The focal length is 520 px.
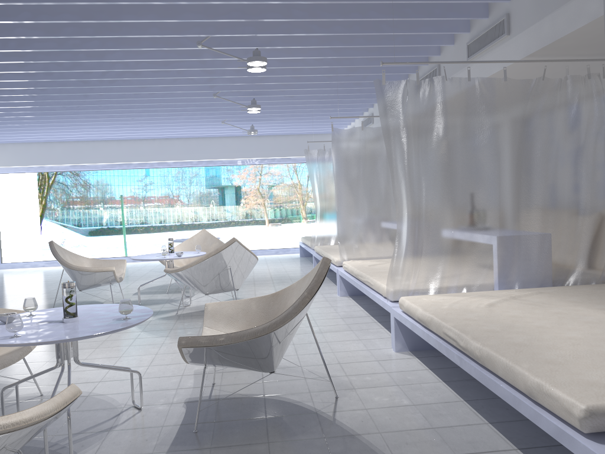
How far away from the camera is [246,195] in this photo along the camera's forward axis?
12.4m

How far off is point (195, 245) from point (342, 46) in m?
3.47

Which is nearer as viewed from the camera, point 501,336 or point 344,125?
point 501,336

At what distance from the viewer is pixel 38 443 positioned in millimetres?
2405

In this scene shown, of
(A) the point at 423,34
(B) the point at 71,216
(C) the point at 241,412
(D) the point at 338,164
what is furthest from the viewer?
(B) the point at 71,216

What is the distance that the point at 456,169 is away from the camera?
363 cm

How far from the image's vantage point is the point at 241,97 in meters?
7.10

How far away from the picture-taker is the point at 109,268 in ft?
17.8

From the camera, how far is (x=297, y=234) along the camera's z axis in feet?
41.3

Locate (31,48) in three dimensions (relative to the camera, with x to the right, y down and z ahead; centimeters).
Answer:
(-232, -153, 448)

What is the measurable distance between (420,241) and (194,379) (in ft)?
5.75

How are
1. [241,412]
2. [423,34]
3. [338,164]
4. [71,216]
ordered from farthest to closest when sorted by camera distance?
[71,216] → [338,164] → [423,34] → [241,412]

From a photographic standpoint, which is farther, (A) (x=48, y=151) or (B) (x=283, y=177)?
(B) (x=283, y=177)

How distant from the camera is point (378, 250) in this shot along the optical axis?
590 centimetres

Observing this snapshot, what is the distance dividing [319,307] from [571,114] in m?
2.82

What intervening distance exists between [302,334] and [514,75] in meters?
2.69

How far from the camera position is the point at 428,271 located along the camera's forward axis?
144 inches

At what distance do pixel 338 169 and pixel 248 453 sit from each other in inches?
155

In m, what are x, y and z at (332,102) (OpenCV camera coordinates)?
(0.44, -1.80, 7.58)

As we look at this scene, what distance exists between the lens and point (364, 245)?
19.2 feet

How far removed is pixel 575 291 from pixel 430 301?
0.95m

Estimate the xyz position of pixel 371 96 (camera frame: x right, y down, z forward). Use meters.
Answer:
(0.96, -1.81, 7.28)

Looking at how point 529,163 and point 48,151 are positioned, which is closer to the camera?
point 529,163
